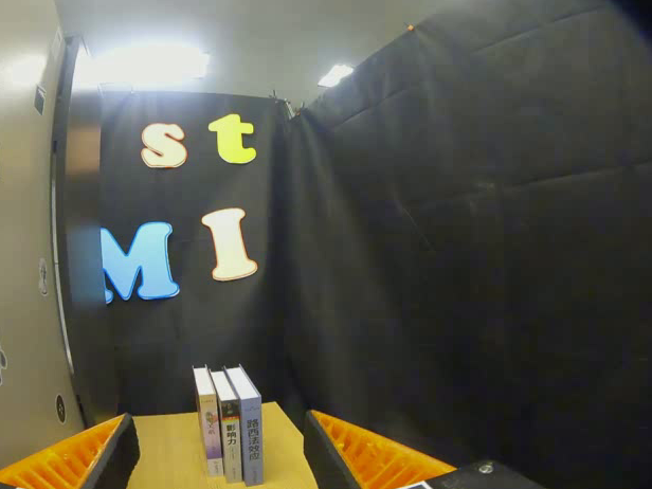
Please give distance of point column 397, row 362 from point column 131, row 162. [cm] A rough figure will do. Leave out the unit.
118

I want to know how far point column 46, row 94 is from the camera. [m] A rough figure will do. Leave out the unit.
0.29

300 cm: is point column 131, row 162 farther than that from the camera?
Nope.

